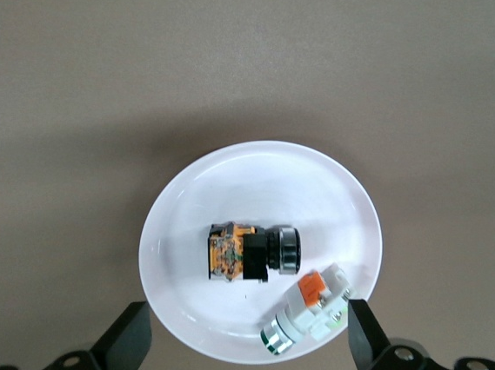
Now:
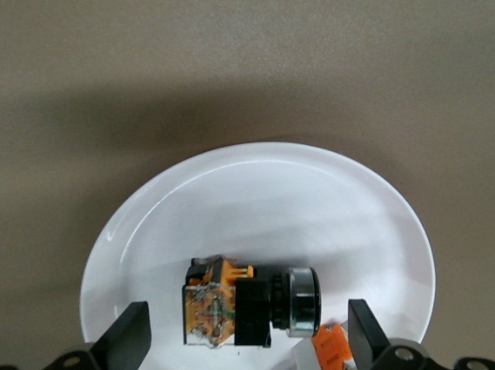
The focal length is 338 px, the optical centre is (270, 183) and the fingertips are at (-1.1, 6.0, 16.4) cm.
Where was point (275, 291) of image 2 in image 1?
[269, 242]
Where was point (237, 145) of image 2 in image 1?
[240, 143]
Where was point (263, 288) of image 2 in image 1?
[261, 239]
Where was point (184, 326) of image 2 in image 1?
[209, 266]
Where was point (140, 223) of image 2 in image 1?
[176, 201]
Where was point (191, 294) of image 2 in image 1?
[213, 243]
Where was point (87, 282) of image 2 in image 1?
[143, 239]
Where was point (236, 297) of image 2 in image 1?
[243, 245]
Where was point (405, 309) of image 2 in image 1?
[364, 260]
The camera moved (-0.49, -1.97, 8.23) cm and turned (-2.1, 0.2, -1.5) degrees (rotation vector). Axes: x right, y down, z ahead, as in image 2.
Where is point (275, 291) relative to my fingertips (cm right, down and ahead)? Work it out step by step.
Same point in image 1: (269, 242)
Lens distortion: small
Without the rotation = (269, 242) rotated by (2.1, -0.2, 1.5) degrees = (266, 229)
Shift in y = 229 - 291 = -62 px
Pixels from centre = 229 - 183 = 46 px
Depth = (focal length · move down - pixels from centre · move ahead) / shift = (338 · (-1.97) - 46 · 8.23) / (-62) = (-665.86 - 378.58) / (-62) = -1044.44 / (-62) = 16.8 cm
Right of the camera = (x - centre x) · depth / focal length = (275 - 270) · 16.8 / 338 = 0.2 cm
Down from the camera = (y - centre y) · depth / focal length = (291 - 183) · 16.8 / 338 = 5.4 cm
From the fingertips = (right, down, depth) - fingertips = (0.2, 5.4, 16.8) - (-1.1, 6.0, 16.4) = (1.3, -0.6, 0.4) cm
Between the fingers? yes
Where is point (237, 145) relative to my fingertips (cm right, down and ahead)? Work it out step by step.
Same point in image 1: (240, 143)
Lens distortion: small
Without the rotation = (240, 143) rotated by (2.1, -0.2, 1.5) degrees = (240, 130)
Shift in y = 130 - 145 = -15 px
Pixels from centre = 130 - 183 = -53 px
Depth = (focal length · move down - pixels from centre · move ahead) / shift = (338 · (-1.97) - (-53) · 8.23) / (-15) = (-665.86 - (-436.19)) / (-15) = -229.67 / (-15) = 15.3 cm
Right of the camera = (x - centre x) · depth / focal length = (237 - 270) · 15.3 / 338 = -1.5 cm
Down from the camera = (y - centre y) · depth / focal length = (145 - 183) · 15.3 / 338 = -1.7 cm
From the fingertips = (right, down, depth) - fingertips = (-1.5, -1.7, 15.3) - (-1.1, 6.0, 16.4) = (-0.4, -7.7, -1.1) cm
Between the fingers? no
